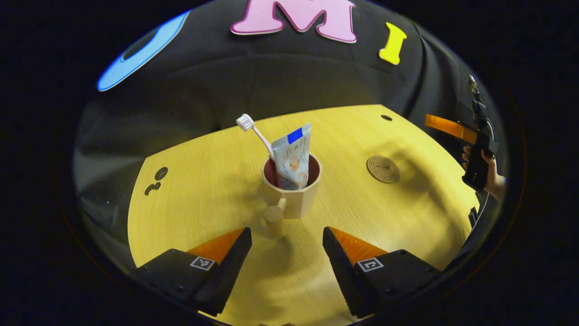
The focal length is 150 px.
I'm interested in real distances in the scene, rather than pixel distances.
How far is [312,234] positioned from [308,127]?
0.578ft

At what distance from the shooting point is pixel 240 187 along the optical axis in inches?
10.50

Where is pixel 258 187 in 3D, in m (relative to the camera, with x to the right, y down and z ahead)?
(-0.058, 0.044, 0.268)

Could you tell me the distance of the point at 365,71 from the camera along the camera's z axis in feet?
1.15

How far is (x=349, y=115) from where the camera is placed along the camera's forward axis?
18.62 inches

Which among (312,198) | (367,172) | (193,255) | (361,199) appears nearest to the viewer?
(193,255)

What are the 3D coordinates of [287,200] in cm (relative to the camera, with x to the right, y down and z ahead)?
(-0.2, 4.5, 16.6)

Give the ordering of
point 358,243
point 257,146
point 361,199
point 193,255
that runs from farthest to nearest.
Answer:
point 257,146, point 361,199, point 358,243, point 193,255

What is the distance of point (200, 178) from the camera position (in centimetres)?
28.1

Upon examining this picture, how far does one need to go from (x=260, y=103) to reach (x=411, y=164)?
18.47 inches

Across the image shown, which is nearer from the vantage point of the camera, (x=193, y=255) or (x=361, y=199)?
(x=193, y=255)

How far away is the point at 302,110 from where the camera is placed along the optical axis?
17.83 inches

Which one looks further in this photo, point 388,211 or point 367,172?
point 367,172

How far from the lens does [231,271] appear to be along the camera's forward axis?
0.232 feet

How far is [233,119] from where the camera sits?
0.37 m

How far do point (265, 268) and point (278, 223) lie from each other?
0.362ft

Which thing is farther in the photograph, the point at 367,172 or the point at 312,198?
the point at 367,172

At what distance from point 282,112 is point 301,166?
0.33 metres

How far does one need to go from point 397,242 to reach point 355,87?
21.01 inches

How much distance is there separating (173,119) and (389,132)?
67.3 cm

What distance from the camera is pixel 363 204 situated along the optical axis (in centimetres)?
23.2

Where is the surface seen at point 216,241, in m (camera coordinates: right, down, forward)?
(-0.063, 0.074, 0.100)

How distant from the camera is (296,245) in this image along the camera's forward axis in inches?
7.40
